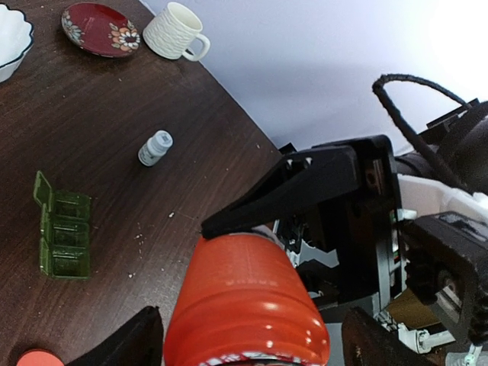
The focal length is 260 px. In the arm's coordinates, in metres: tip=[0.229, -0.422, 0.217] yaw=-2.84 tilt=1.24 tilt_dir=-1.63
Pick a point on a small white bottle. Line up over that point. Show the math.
Small white bottle: pixel (153, 150)
Going straight down, the gripper lands at: (109, 330)
Error right in the image ≈ -0.015 m, after correcting for the viewing angle (in raw pixels, the point is right of the landing spot)
Error up in the image ≈ 0.215 m
Image right, in the arm's axes = (cos(yaw), sin(yaw)) = (cos(-2.84), sin(-2.84)) = (-0.955, -0.297)
Image up, in the arm's axes = (-sin(yaw), cos(yaw)) = (0.297, -0.955)
Move = error right · image right + error up · image up = -0.015 · (-0.955, -0.297) + 0.215 · (0.297, -0.955) = (0.078, -0.201) m
New position = tip + move = (0.229, -0.422) + (0.078, -0.201) = (0.307, -0.623) m
Length of the move = √(0.078² + (-0.201)²) = 0.216 m
Lined up before moving (within 0.02 m)? 0.216 ≥ 0.02, so no
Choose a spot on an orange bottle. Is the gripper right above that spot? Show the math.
Orange bottle: pixel (245, 309)
Going straight down, the gripper lands at: (109, 330)
Error right in the image ≈ -0.029 m, after correcting for the viewing angle (in raw pixels, the point is right of the landing spot)
Error up in the image ≈ -0.002 m
Image right, in the arm's axes = (cos(yaw), sin(yaw)) = (cos(-2.84), sin(-2.84)) = (-0.955, -0.297)
Image up, in the arm's axes = (-sin(yaw), cos(yaw)) = (0.297, -0.955)
Move = error right · image right + error up · image up = -0.029 · (-0.955, -0.297) + (-0.002) · (0.297, -0.955) = (0.027, 0.011) m
New position = tip + move = (0.229, -0.422) + (0.027, 0.011) = (0.256, -0.411) m
Length of the move = √(0.027² + 0.011²) = 0.029 m
Lined up (within 0.02 m)? 0.029 ≥ 0.02, so no
